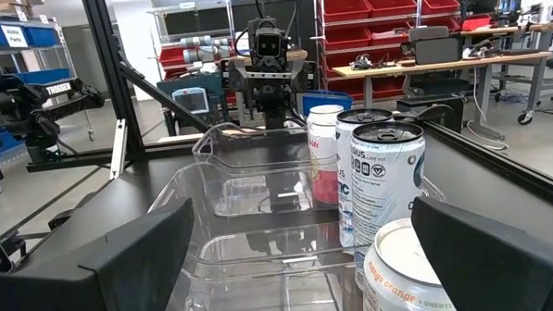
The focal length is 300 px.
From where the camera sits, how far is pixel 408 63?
2867 millimetres

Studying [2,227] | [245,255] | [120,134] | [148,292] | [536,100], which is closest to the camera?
[148,292]

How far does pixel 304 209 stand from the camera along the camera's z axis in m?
0.455

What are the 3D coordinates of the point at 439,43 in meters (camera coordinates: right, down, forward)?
(1.463, -1.010, 2.672)

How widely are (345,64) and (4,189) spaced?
3.936 metres

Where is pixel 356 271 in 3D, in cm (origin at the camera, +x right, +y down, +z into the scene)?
(8.5, 12.4, 31.9)

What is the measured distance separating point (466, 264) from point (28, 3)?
5085 mm

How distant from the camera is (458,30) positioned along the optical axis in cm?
320.2

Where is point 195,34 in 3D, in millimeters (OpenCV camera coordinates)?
(-1010, -1511, 3724)

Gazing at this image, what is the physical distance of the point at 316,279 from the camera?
322mm

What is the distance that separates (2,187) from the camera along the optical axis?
318.0cm

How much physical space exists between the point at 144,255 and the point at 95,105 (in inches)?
40.40

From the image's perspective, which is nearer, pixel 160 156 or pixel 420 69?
pixel 160 156

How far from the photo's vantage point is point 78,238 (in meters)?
0.441

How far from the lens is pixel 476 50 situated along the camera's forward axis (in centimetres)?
292.4

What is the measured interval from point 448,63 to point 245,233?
2.883m

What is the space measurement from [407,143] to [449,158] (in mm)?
429

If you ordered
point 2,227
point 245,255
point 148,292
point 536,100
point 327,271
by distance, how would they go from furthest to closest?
point 536,100 > point 2,227 > point 245,255 > point 327,271 > point 148,292

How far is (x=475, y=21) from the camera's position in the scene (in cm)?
319.8

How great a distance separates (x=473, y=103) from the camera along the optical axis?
3.420 metres

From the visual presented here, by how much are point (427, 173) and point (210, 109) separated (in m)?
2.587

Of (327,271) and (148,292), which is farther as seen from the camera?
(327,271)
